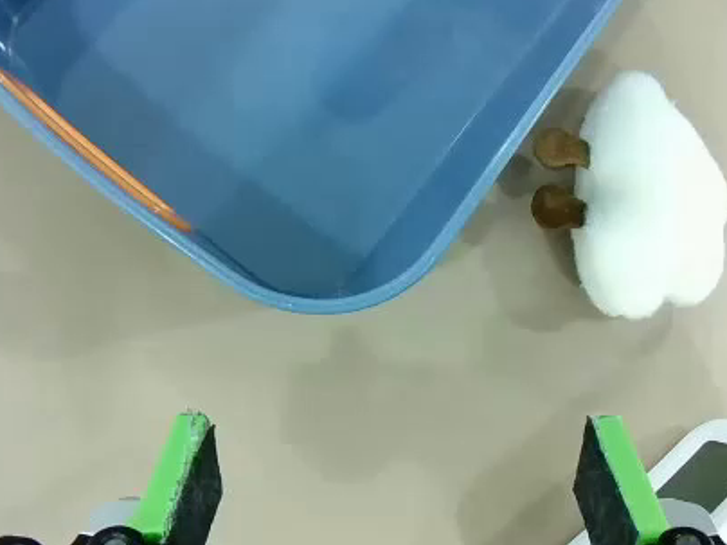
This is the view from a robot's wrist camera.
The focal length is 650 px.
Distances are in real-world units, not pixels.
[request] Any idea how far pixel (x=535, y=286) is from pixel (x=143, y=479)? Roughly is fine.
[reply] The distance is about 180 mm.
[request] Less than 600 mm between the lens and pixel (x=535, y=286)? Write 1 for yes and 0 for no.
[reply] 1
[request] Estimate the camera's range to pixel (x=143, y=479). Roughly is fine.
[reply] 239 mm.
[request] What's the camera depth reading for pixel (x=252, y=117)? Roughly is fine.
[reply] 255 mm from the camera.
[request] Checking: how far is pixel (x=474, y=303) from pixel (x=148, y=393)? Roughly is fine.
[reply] approx 136 mm
